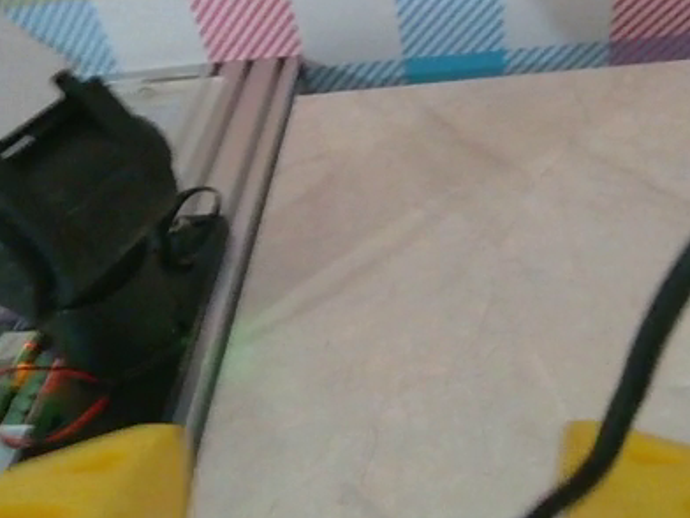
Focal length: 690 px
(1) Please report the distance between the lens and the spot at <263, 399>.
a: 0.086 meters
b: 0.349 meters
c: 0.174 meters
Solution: b
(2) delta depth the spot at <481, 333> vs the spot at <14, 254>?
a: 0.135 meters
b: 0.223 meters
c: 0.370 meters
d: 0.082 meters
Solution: d
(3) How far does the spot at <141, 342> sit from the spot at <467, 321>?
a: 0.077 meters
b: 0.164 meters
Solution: b
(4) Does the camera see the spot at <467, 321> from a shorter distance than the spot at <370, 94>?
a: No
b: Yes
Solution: b
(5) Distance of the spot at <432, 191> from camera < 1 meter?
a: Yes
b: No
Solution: a
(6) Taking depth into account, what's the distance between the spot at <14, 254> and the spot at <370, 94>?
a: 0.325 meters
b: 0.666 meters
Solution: a
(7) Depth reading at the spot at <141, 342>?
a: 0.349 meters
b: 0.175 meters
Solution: a
